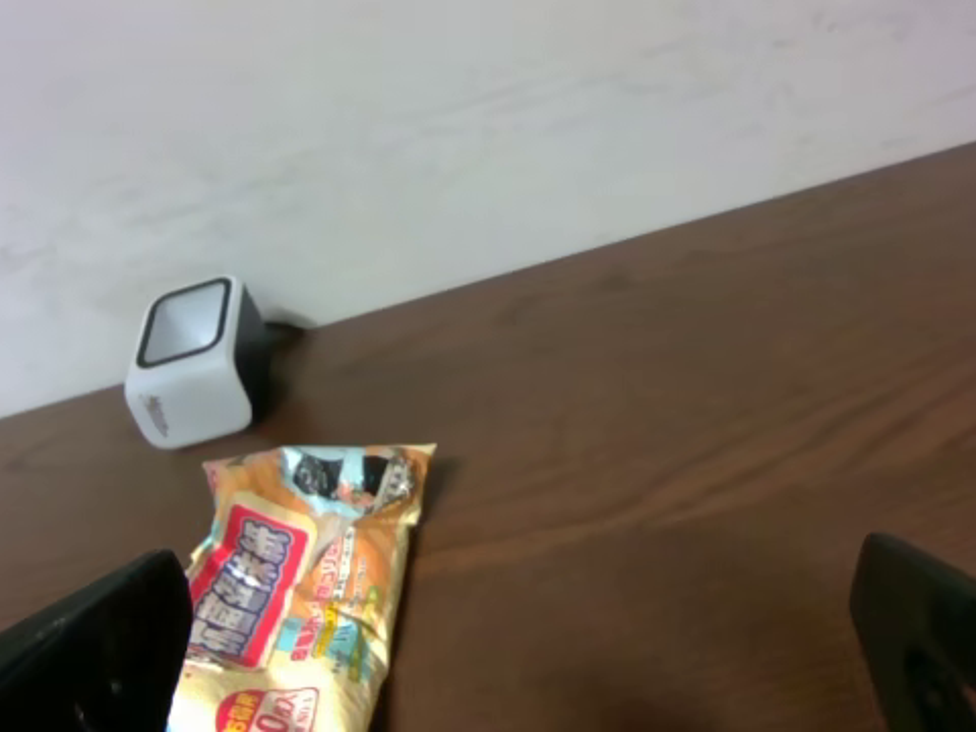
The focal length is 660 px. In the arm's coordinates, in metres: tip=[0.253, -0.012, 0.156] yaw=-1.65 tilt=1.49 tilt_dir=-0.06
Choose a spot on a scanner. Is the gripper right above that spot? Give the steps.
Scanner: pixel (192, 362)
Going straight down, the gripper lands: below the picture
Gap right in the picture ~ -0.261 m
Gap up in the picture ~ 0.341 m
Picture right, in the arm's axes = (cos(yaw), sin(yaw)) = (cos(-1.65), sin(-1.65)) = (-0.079, -0.997)
Picture up, in the arm's axes = (-sin(yaw), cos(yaw)) = (0.997, -0.079)
Move = gap right * picture right + gap up * picture up = -0.261 * (-0.079, -0.997) + 0.341 * (0.997, -0.079) = (0.361, 0.233) m
Target = tip + move = (0.253, -0.012) + (0.361, 0.233) = (0.614, 0.221) m
Length of the move = sqrt(0.361**2 + 0.233**2) = 0.430 m
Lined up (within 0.02 m)? 0.430 >= 0.02, so no
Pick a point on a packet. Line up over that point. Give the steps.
Packet: pixel (299, 590)
Going straight down, the gripper lands: below the picture
Gap right in the picture ~ -0.134 m
Gap up in the picture ~ 0.141 m
Picture right, in the arm's axes = (cos(yaw), sin(yaw)) = (cos(-1.65), sin(-1.65)) = (-0.079, -0.997)
Picture up, in the arm's axes = (-sin(yaw), cos(yaw)) = (0.997, -0.079)
Move = gap right * picture right + gap up * picture up = -0.134 * (-0.079, -0.997) + 0.141 * (0.997, -0.079) = (0.151, 0.122) m
Target = tip + move = (0.253, -0.012) + (0.151, 0.122) = (0.404, 0.110) m
Length of the move = sqrt(0.151**2 + 0.122**2) = 0.194 m
Lined up already (within 0.02 m)? 0.194 >= 0.02, so no
